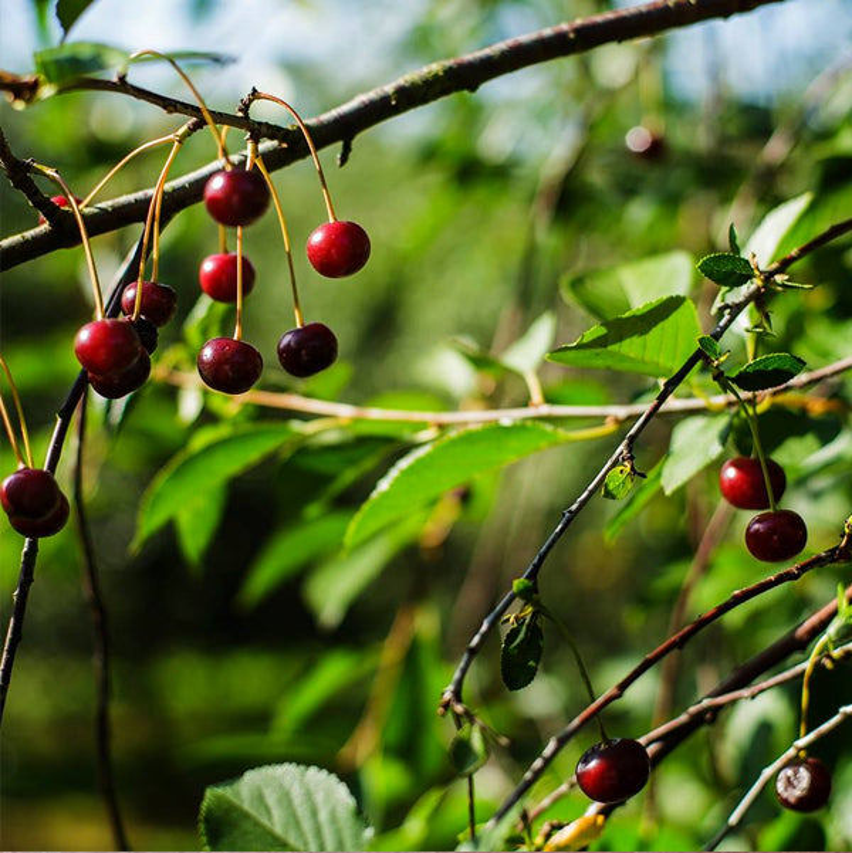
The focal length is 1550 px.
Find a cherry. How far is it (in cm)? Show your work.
Position in the image: (614, 769)
Endpoints: (578, 784), (646, 757)
Size in pixels = √((646 − 578)² + (784 − 757)²) = 73 px
True size ≈ 1.7 cm
Depth = focal length × true size / size in pixels = 1550 × 1.7 / 73 = 36.1 cm
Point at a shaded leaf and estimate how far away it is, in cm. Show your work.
Position in the image: (281, 812)
Endpoints: (200, 811), (362, 818)
Size in pixels = √((362 − 200)² + (818 − 811)²) = 162 px
True size ≈ 4.3 cm
Depth = focal length × true size / size in pixels = 1550 × 4.3 / 162 = 41.1 cm
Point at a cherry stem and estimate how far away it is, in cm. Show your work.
Position in the image: (284, 236)
Endpoints: (256, 151), (303, 325)
Size in pixels = √((303 − 256)² + (325 − 151)²) = 180 px
True size ≈ 4.7 cm
Depth = focal length × true size / size in pixels = 1550 × 4.7 / 180 = 40.5 cm
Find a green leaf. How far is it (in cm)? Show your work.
Position in the image: (448, 470)
Endpoints: (348, 530), (581, 433)
Size in pixels = √((581 − 348)² + (530 − 433)²) = 252 px
True size ≈ 7.6 cm
Depth = focal length × true size / size in pixels = 1550 × 7.6 / 252 = 46.7 cm
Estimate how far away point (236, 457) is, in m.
0.550
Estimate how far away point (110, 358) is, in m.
0.339
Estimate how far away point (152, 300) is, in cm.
38.1
